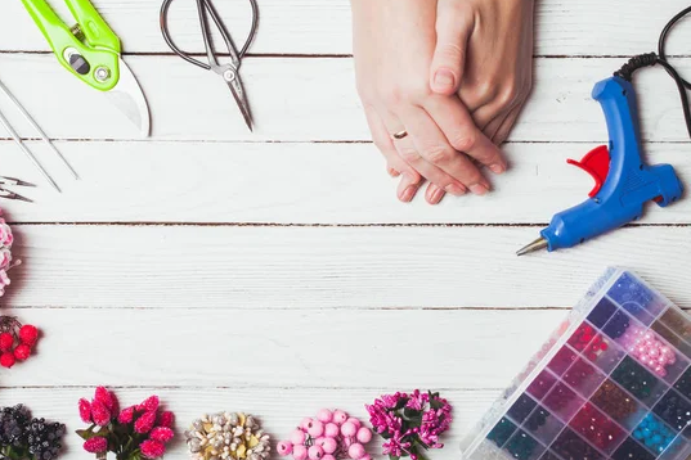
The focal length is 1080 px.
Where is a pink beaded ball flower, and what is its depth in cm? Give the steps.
Position in the image: (328, 442)
Endpoints: (278, 449), (371, 437)
Span in pixels = √((371 − 278)² + (449 − 437)²) = 94 px
Real span ≈ 7.9 cm
Depth = focal length × real span ÷ span in pixels = 1080 × 7.9 ÷ 94 = 90.8 cm
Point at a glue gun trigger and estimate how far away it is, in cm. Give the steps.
Position in the image: (595, 166)
Endpoints: (595, 148), (595, 194)
Span in pixels = 194 − 148 = 46 px
Real span ≈ 3.9 cm
Depth = focal length × real span ÷ span in pixels = 1080 × 3.9 ÷ 46 = 91.6 cm
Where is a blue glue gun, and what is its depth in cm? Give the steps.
Position in the image: (611, 177)
Endpoints: (580, 243), (633, 88)
Span in pixels = √((633 − 580)² + (243 − 88)²) = 164 px
Real span ≈ 13.9 cm
Depth = focal length × real span ÷ span in pixels = 1080 × 13.9 ÷ 164 = 91.5 cm
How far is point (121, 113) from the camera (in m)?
0.917
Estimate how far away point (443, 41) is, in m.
0.842
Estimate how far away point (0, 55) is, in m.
0.912
